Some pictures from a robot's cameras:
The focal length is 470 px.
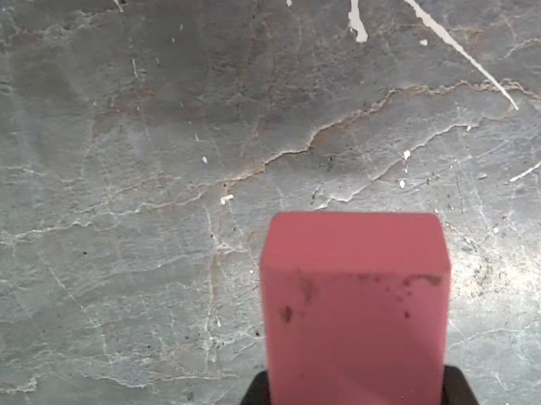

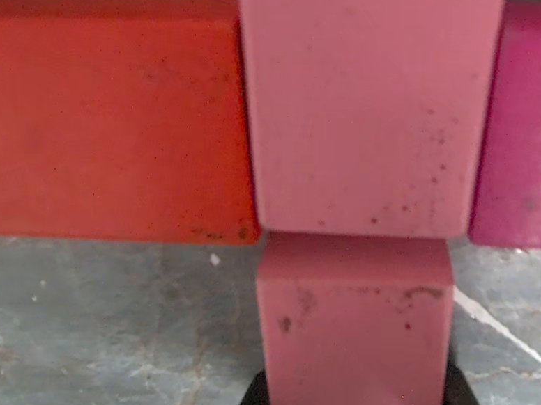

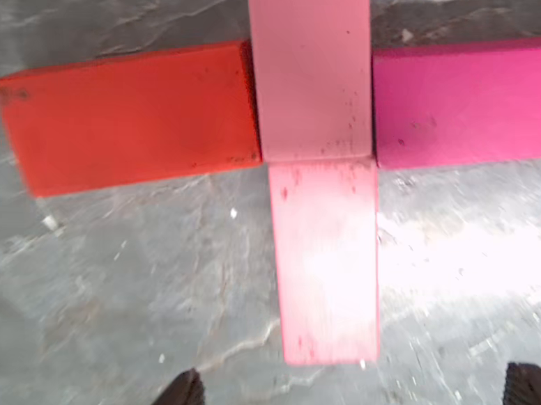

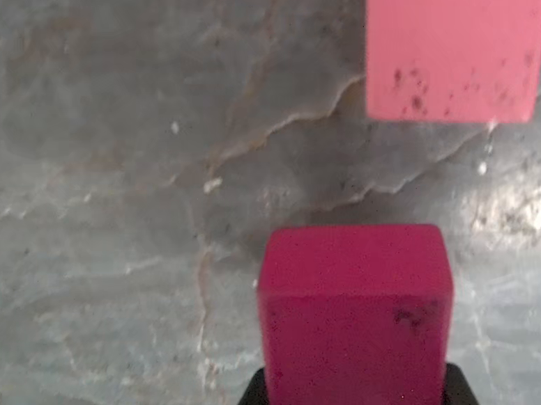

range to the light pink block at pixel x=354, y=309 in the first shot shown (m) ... 0.070
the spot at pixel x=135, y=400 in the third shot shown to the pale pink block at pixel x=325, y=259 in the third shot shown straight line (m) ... 0.088
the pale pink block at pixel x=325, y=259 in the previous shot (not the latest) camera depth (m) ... 0.132
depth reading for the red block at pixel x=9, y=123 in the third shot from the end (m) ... 0.064
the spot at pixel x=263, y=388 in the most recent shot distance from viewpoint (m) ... 0.088
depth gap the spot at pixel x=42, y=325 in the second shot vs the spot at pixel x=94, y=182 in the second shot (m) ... 0.041
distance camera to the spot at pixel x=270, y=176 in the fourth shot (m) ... 0.105
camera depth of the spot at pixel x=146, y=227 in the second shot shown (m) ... 0.068
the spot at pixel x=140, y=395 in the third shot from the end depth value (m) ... 0.114
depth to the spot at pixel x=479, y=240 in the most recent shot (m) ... 0.100
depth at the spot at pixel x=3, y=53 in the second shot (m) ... 0.059
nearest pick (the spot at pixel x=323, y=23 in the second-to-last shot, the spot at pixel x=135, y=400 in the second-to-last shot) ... spot at pixel x=323, y=23 in the second-to-last shot
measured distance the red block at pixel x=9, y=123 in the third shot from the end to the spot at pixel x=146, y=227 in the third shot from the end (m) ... 0.020
